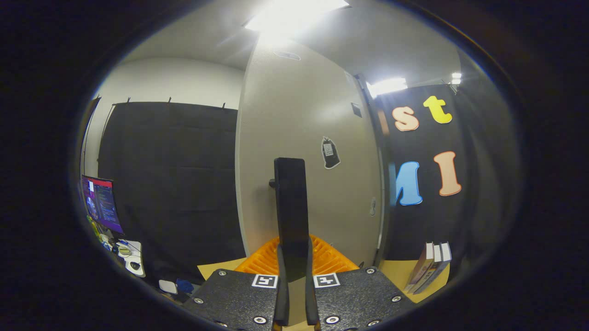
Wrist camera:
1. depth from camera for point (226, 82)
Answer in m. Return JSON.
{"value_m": 1.55}
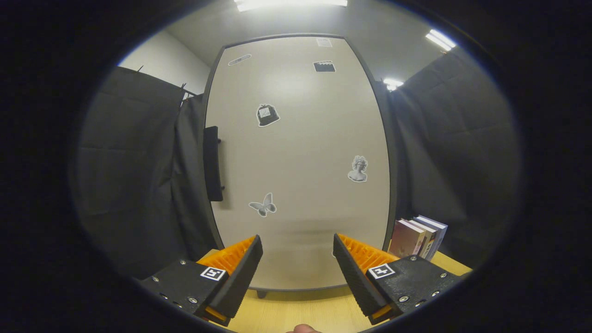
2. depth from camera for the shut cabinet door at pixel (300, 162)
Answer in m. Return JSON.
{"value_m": 0.26}
